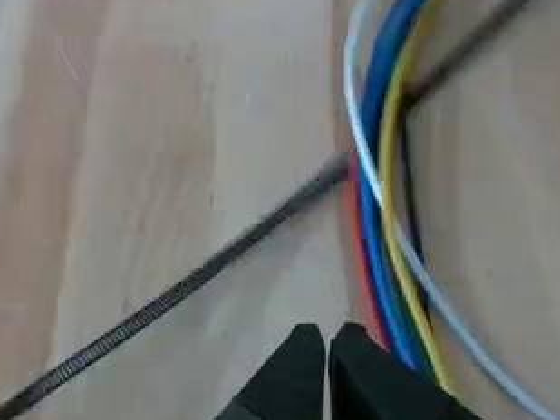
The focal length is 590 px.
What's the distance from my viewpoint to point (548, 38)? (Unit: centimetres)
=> 17.9
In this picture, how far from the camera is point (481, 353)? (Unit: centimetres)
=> 13.1
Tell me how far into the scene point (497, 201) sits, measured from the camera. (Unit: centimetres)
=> 15.2
